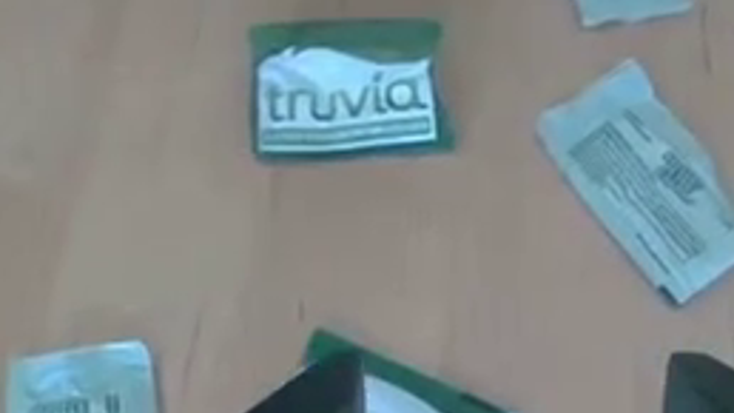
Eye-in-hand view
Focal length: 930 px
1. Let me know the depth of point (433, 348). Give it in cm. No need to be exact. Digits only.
22
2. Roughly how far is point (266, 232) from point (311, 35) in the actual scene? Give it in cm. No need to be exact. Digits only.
6
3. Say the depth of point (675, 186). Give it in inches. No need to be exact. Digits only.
9
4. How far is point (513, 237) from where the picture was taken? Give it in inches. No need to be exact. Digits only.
9
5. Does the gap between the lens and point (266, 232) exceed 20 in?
No
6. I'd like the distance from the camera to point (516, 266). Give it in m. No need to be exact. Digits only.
0.23
